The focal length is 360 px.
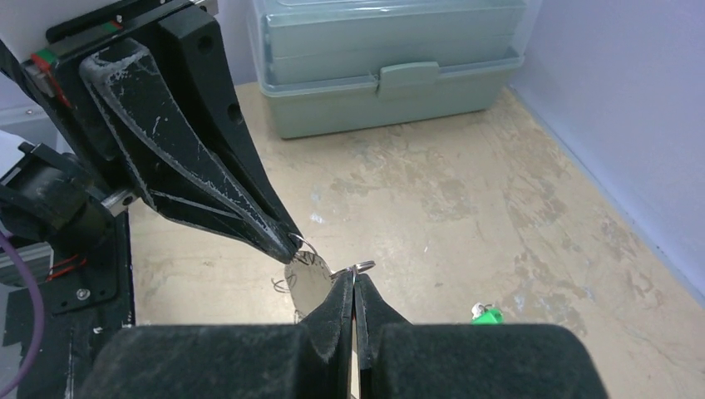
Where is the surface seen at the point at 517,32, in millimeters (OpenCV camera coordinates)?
(244, -266, 552)

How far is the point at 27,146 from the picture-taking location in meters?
0.359

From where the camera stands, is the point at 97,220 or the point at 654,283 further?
the point at 654,283

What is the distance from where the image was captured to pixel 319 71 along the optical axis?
0.508m

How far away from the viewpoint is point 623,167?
23.02 inches

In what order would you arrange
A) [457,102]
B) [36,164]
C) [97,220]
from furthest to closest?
[457,102] > [97,220] > [36,164]

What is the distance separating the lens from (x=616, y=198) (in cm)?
59.1

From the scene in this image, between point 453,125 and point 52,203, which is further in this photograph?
point 453,125

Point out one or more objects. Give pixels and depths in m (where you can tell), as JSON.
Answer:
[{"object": "small split ring", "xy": [363, 268]}, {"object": "table", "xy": [449, 283], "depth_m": 0.484}]

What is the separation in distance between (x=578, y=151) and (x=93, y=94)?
711 millimetres

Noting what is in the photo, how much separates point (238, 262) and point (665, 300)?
0.588 metres

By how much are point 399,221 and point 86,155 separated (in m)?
0.416

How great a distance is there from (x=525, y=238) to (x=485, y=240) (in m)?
0.062

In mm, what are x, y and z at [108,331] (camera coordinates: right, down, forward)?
(-294, 148, 418)

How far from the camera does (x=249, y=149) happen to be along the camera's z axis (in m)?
0.178

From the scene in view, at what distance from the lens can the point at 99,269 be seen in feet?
1.472

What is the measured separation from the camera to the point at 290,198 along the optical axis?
54.0 centimetres

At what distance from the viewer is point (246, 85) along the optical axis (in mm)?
671
